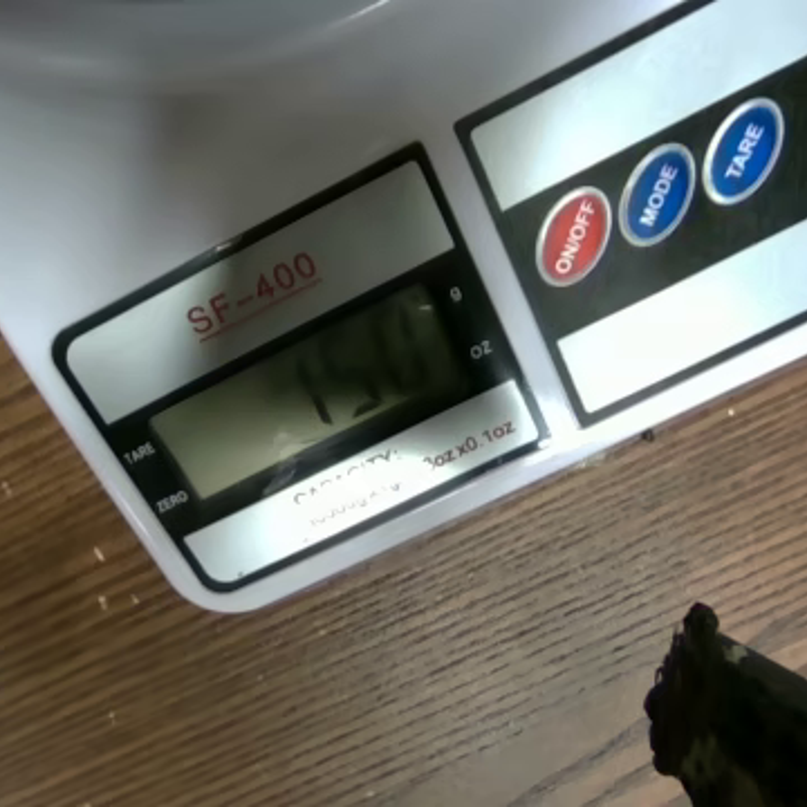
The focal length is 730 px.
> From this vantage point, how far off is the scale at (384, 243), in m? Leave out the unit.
0.115
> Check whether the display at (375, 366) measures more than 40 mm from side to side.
No.
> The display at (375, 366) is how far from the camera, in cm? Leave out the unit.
12.2
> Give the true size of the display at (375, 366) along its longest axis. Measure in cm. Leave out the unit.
5.1
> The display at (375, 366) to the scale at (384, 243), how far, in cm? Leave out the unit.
2.0
